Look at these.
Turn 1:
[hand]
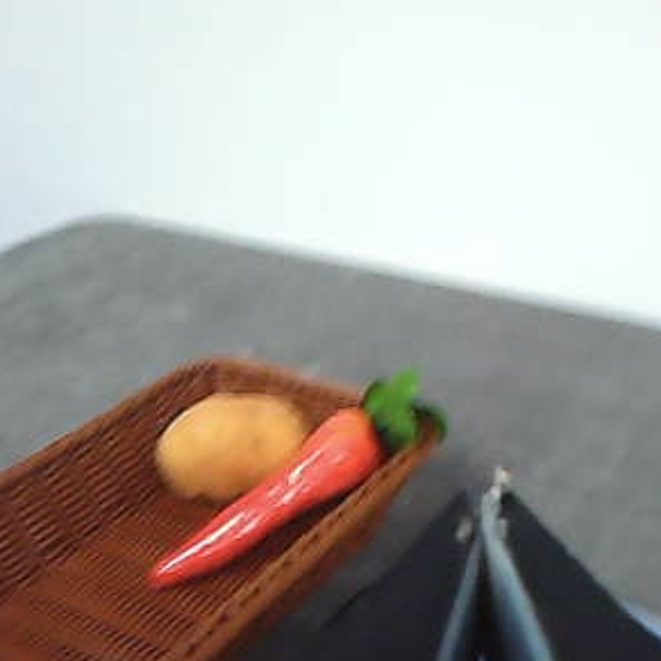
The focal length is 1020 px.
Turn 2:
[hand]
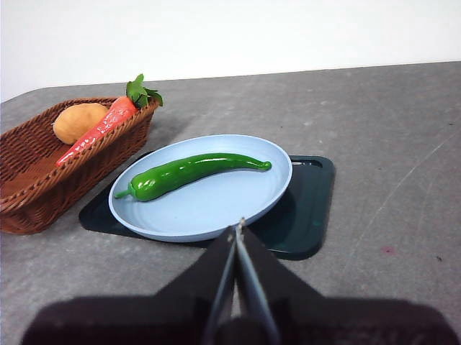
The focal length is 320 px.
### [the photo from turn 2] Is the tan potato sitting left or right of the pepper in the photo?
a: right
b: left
b

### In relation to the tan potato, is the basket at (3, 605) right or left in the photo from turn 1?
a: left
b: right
a

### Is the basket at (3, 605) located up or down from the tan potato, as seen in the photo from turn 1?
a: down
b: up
a

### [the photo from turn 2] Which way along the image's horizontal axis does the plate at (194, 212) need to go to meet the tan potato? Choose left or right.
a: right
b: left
b

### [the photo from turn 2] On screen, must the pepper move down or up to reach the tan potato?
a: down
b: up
b

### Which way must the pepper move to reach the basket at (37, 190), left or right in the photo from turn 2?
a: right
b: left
b

